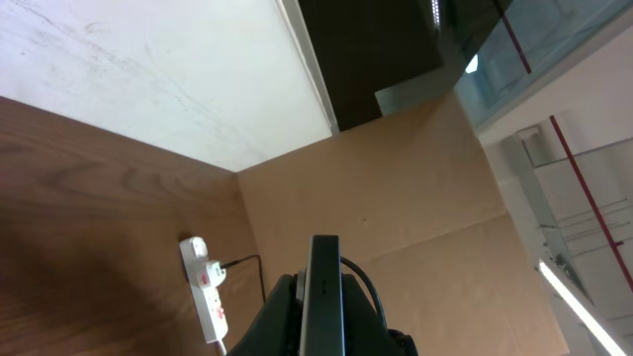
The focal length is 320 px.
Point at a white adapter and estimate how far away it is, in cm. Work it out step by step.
Pixel: (205, 272)
Edge pixels: (196, 237), (224, 336)
Span in the image = sqrt((224 - 196)**2 + (336 - 237)**2) = 103 px
True span ~ 20.6 cm
Distance from the camera = focal length * true span / span in the image = 320 * 20.6 / 103 = 64.0 cm
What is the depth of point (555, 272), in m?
2.776
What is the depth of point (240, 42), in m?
0.444
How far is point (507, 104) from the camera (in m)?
2.152
